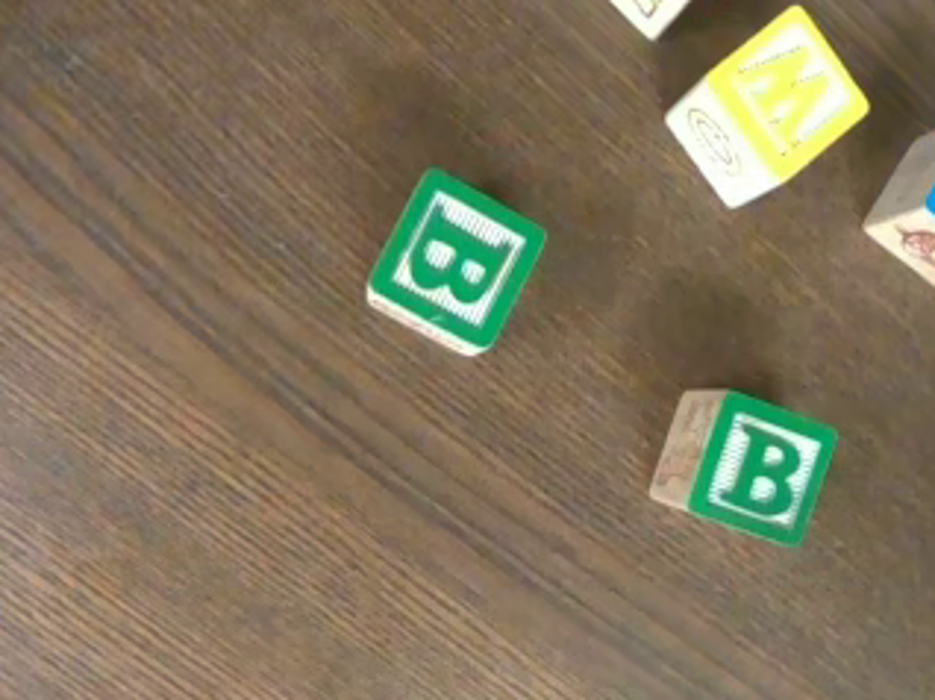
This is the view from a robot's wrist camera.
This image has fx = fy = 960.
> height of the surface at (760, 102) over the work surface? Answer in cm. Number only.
3.0
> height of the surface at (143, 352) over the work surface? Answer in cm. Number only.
0.0
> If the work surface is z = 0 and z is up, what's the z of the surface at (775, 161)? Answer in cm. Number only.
2.9
